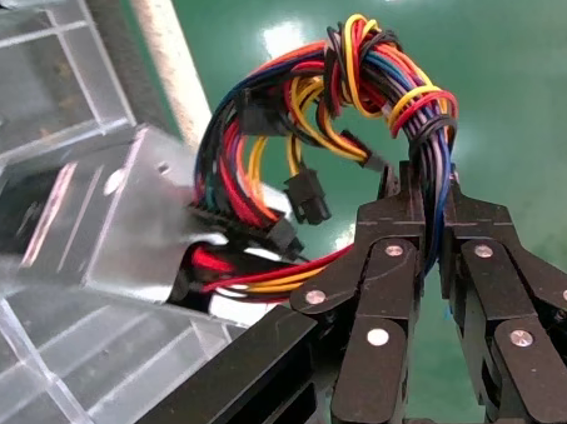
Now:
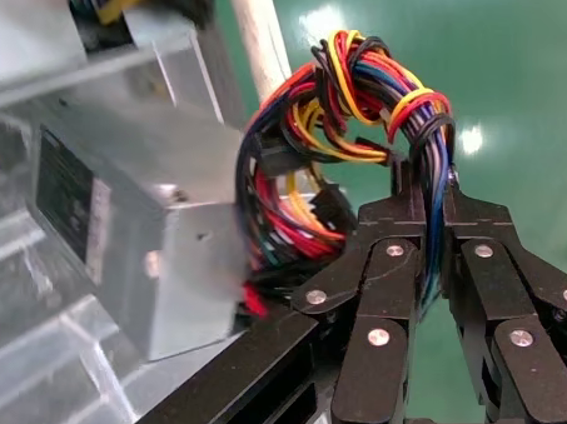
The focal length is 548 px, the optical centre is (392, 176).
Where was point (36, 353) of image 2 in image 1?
out of view
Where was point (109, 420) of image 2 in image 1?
[29, 386]
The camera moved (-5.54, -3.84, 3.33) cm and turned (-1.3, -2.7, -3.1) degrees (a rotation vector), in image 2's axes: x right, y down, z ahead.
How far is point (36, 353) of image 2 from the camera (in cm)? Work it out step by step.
In image 1: out of view, so can't triangulate
Depth by eye ~ 31.0 cm
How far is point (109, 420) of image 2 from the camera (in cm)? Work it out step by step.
In image 1: (29, 386)
Lens distortion: small
Without the rotation = (29, 386) rotated by (1.3, 2.7, 3.1) degrees = (58, 347)
Parallax in y = 347 - 420 = -73 px
Pixels from centre = 347 - 176 = 171 px
Depth = (focal length * move down - pixels from centre * move ahead) / parallax = (548 * (-3.84) - 171 * 3.33) / (-73) = (-2104.32 - 569.43) / (-73) = -2673.75 / (-73) = 36.6 cm
